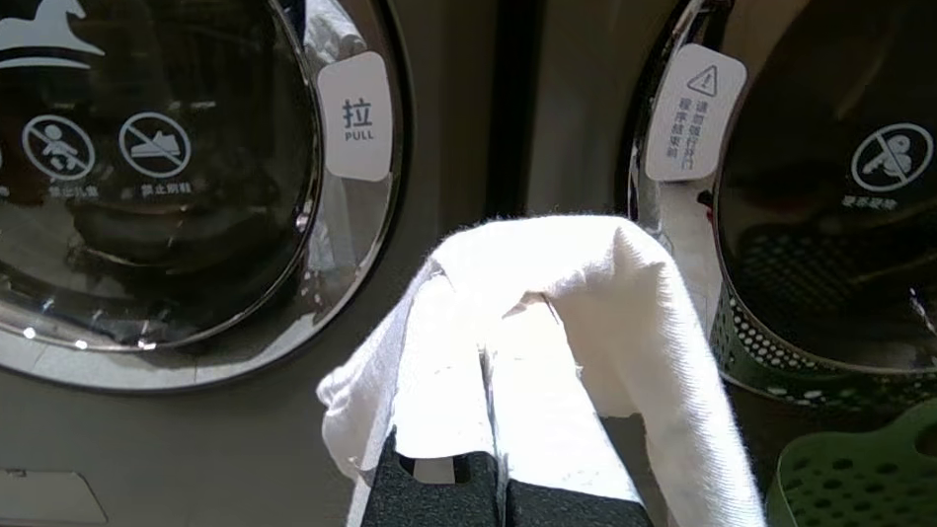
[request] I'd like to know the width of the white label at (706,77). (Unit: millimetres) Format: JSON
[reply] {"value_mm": 53}
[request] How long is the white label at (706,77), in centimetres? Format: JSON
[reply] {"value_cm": 9.3}
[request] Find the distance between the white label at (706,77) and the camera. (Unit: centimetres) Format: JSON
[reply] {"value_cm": 44.1}
